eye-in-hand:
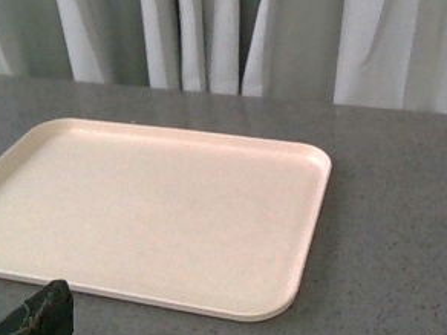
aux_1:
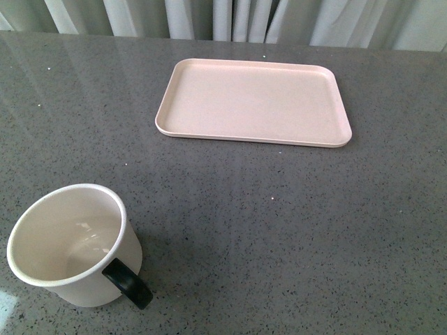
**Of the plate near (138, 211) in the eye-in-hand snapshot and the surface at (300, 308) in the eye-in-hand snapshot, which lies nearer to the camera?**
the surface at (300, 308) in the eye-in-hand snapshot

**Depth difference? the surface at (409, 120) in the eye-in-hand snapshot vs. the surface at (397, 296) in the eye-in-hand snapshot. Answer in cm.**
approximately 23.0cm

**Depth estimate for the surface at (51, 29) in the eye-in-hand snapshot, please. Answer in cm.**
approximately 78.6cm

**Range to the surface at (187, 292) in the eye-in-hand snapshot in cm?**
approximately 44.6cm

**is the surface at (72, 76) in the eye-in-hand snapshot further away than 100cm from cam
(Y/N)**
N

